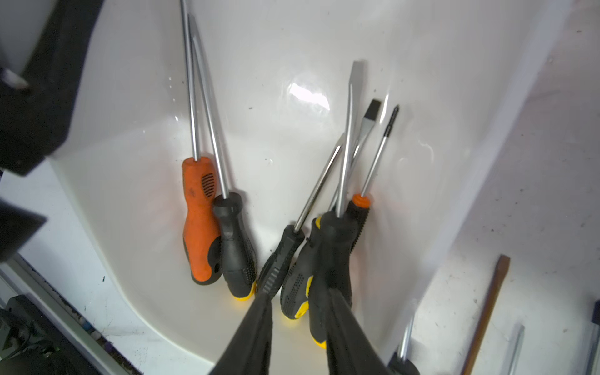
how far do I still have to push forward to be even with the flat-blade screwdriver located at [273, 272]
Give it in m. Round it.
0.05 m.
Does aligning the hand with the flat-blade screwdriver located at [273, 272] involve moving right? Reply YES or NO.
NO.
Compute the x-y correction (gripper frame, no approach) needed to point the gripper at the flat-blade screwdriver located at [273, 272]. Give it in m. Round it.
0.02 m to the left, then 0.03 m down.
